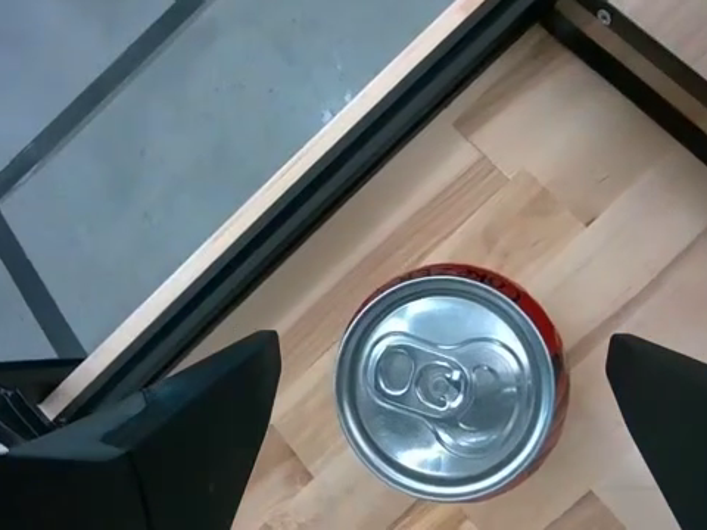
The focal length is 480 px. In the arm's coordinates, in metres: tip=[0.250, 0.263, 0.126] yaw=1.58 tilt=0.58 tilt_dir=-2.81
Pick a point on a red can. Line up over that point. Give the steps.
Red can: at (441, 386)
Where the gripper would land: (449, 353)
Offset right in the picture ≈ -0.002 m
Offset up in the picture ≈ -0.008 m
Picture right, in the arm's axes = (cos(yaw), sin(yaw)) = (cos(1.58), sin(1.58)) = (-0.009, 1.000)
Picture up, in the arm's axes = (-sin(yaw), cos(yaw)) = (-1.000, -0.009)
Move = offset right × picture right + offset up × picture up = -0.002 × (-0.009, 1.000) + (-0.008) × (-1.000, -0.009) = (0.008, -0.002) m
Target = tip + move = (0.250, 0.263) + (0.008, -0.002) = (0.258, 0.261) m
Length of the move = √(0.008² + (-0.002)²) = 0.008 m
Lined up before the move (within 0.02 m)? 0.008 < 0.02, so yes
